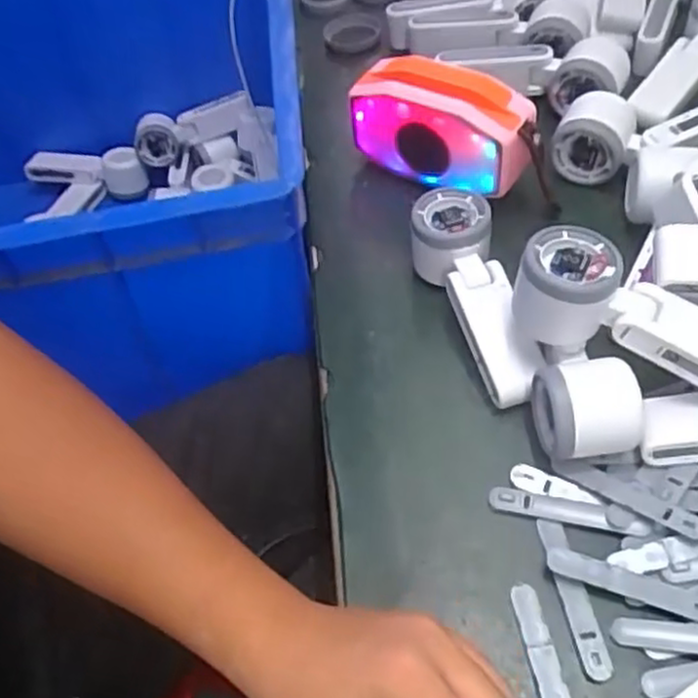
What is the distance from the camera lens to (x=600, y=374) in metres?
0.436

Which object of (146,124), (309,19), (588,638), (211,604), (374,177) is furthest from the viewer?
(146,124)

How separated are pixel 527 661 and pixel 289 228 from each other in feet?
1.049

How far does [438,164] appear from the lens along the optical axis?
1.894 feet

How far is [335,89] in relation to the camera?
0.676m

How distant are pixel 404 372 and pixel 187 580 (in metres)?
0.222

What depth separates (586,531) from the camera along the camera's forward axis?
1.434ft

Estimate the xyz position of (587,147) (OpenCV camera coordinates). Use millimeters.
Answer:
(190, -160, 577)

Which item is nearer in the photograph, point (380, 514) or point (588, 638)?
point (588, 638)

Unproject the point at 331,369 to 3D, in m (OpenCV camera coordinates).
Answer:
(-0.012, 0.015, 0.529)

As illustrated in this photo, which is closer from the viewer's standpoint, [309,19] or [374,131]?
[374,131]

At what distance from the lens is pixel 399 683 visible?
0.316 metres

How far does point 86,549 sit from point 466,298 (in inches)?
11.44

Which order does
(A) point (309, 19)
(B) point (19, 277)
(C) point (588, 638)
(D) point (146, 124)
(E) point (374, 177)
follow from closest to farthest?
(C) point (588, 638) → (B) point (19, 277) → (E) point (374, 177) → (A) point (309, 19) → (D) point (146, 124)

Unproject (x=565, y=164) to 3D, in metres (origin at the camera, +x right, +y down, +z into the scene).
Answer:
(0.179, -0.152, 0.596)

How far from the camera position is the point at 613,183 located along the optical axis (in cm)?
59.2

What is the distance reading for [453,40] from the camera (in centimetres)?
68.7

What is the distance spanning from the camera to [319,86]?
26.91 inches

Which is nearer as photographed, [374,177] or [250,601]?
[250,601]

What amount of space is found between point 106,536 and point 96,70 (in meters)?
0.737

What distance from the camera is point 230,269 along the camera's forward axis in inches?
21.59

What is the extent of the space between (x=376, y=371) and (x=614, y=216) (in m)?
0.235

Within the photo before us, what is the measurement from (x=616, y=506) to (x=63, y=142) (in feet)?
2.790
